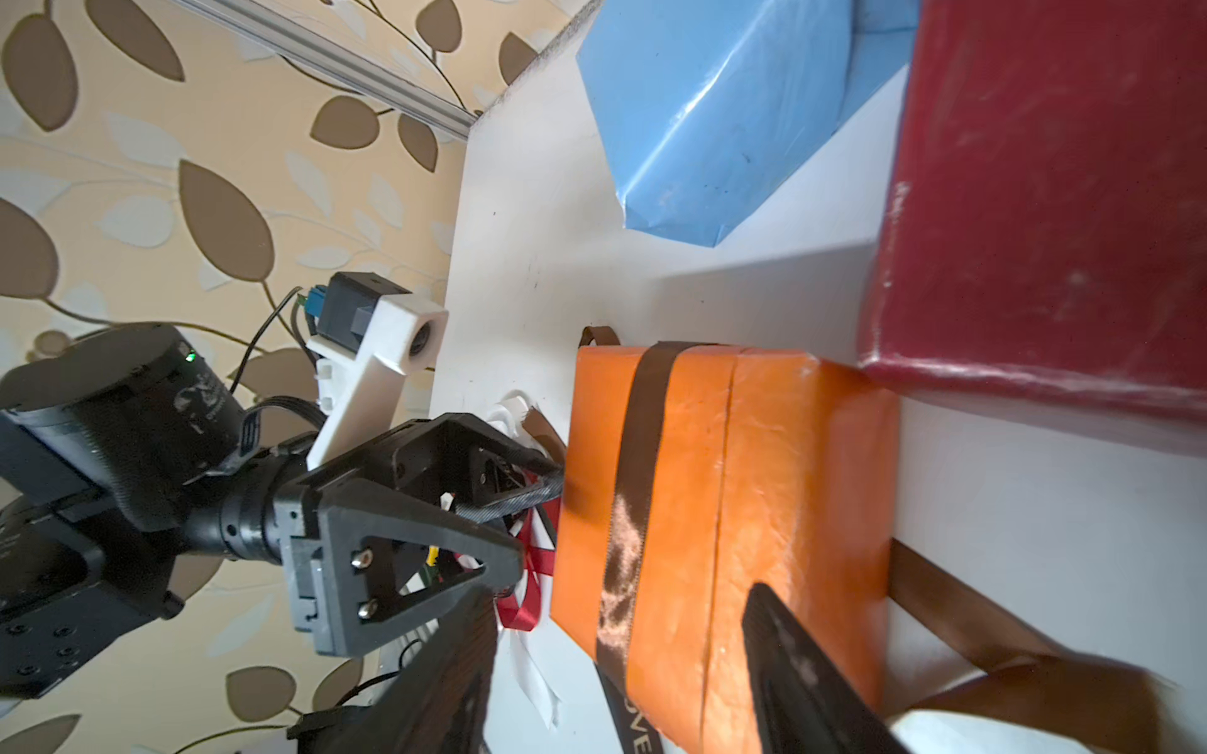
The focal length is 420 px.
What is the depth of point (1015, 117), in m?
0.100
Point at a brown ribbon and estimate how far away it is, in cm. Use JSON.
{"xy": [647, 396], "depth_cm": 17.9}
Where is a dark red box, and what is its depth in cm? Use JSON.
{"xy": [1037, 289], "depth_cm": 9.3}
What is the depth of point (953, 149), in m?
0.108
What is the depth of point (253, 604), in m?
0.658
